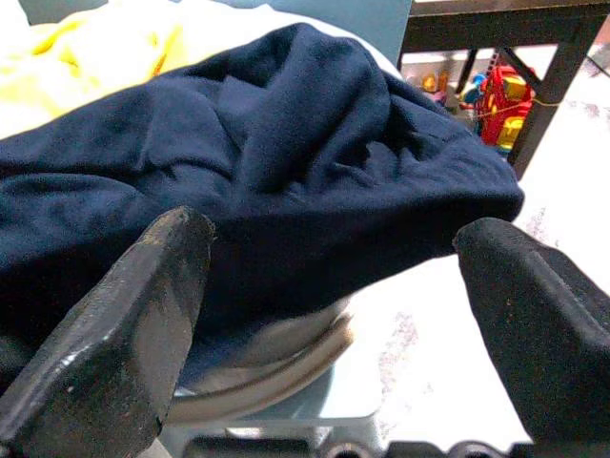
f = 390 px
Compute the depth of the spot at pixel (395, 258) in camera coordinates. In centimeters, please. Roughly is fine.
16 cm
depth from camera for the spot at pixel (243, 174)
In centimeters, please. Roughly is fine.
15 cm
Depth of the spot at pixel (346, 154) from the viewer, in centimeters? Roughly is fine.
17 cm
